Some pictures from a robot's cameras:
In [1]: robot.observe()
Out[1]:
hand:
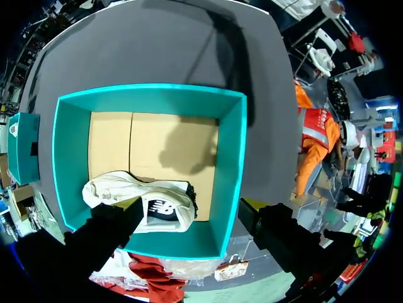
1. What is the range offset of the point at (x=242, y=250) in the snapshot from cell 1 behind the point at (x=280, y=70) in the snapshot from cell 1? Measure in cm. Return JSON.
{"result_cm": 68.0}
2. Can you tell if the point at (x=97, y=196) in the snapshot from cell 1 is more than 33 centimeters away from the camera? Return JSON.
{"result": false}
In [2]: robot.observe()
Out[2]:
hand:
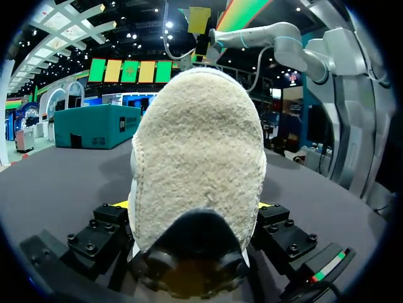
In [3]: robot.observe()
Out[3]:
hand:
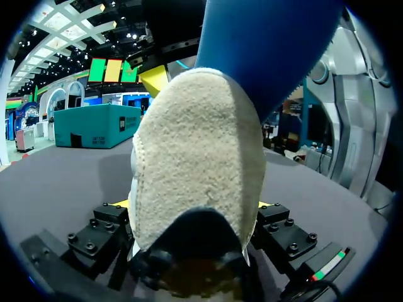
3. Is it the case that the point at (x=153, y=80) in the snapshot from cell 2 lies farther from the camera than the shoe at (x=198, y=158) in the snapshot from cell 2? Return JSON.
{"result": true}
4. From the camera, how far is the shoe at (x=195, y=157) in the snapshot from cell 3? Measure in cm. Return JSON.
{"result_cm": 5.9}
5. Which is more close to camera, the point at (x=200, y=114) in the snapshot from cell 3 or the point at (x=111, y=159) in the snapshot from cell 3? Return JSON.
{"result": "point at (x=200, y=114) in the snapshot from cell 3"}
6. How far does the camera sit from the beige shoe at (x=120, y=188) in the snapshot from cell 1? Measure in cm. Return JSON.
{"result_cm": 23.7}
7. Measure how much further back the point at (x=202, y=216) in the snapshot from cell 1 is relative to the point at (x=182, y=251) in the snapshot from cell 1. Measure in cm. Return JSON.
{"result_cm": 12.2}
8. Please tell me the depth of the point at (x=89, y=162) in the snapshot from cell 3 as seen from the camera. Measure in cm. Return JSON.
{"result_cm": 24.0}
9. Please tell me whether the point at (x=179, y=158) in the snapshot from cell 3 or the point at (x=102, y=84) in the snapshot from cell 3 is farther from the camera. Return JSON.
{"result": "point at (x=102, y=84) in the snapshot from cell 3"}
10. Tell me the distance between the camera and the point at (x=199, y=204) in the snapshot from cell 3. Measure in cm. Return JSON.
{"result_cm": 5.6}
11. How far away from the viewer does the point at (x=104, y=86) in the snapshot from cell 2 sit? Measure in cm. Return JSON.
{"result_cm": 398.2}
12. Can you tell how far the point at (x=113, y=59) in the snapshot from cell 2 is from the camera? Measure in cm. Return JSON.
{"result_cm": 367.2}
